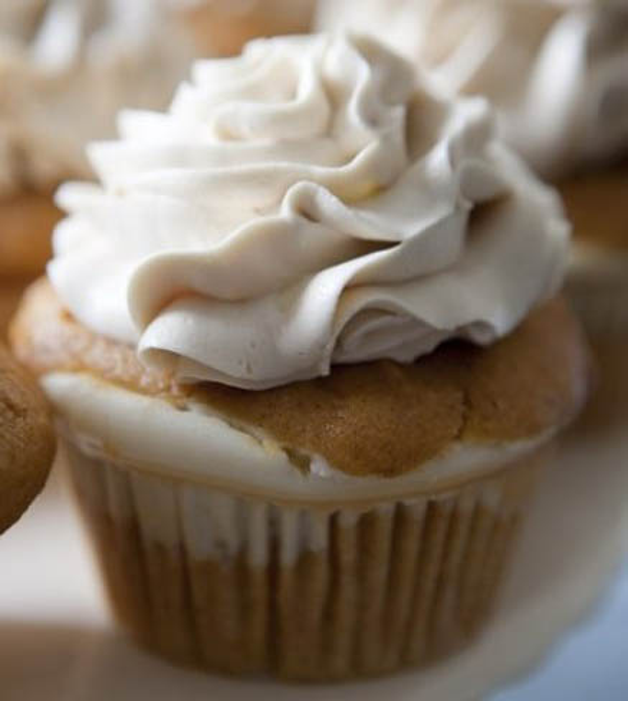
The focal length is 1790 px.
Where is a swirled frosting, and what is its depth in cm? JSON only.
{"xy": [303, 220], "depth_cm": 23.0}
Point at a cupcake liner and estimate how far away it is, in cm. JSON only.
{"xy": [296, 569], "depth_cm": 24.3}
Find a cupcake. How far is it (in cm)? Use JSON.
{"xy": [305, 362], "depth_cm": 22.5}
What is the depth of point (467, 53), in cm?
31.7
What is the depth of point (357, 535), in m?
0.240
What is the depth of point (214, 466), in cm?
22.8
